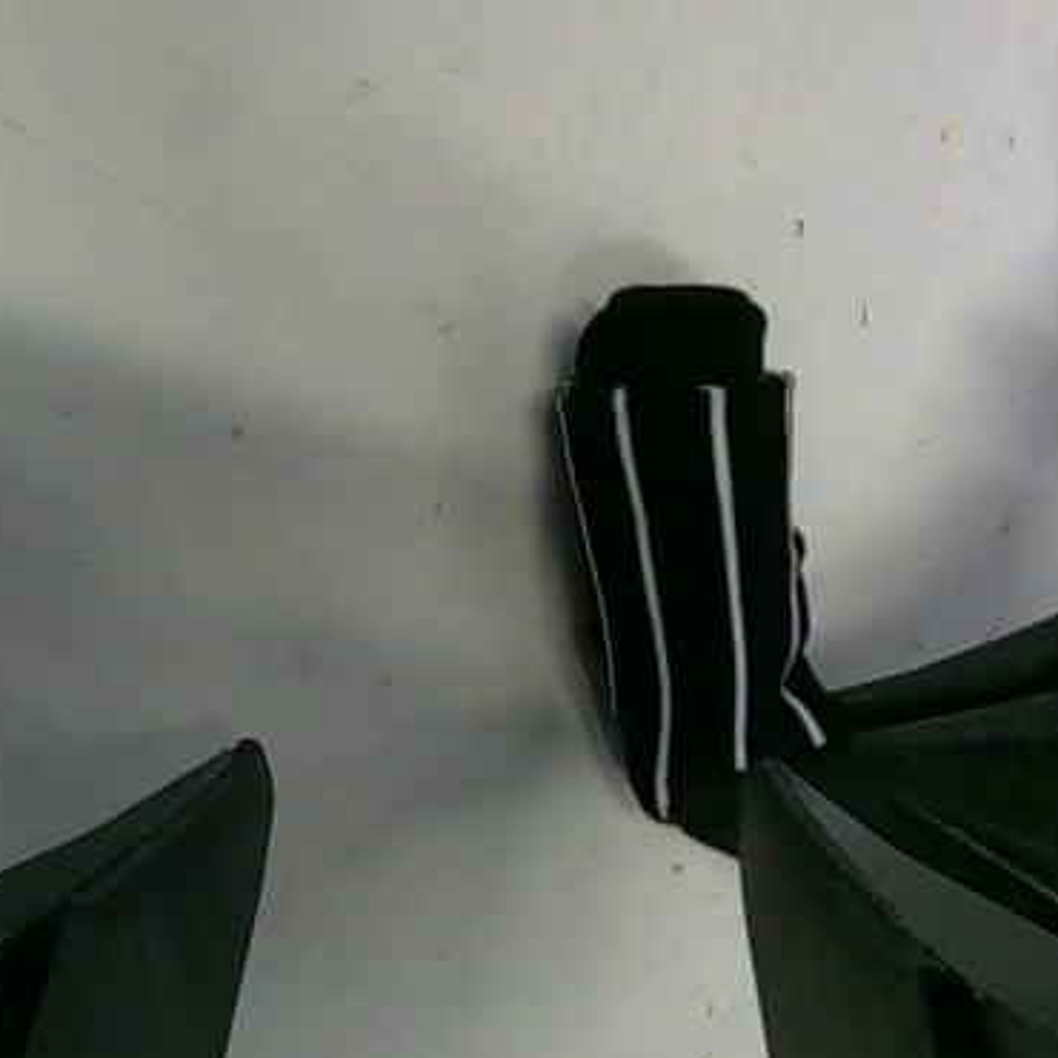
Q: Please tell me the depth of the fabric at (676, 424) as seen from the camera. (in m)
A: 0.159 m
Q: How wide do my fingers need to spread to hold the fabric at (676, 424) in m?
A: 0.032 m
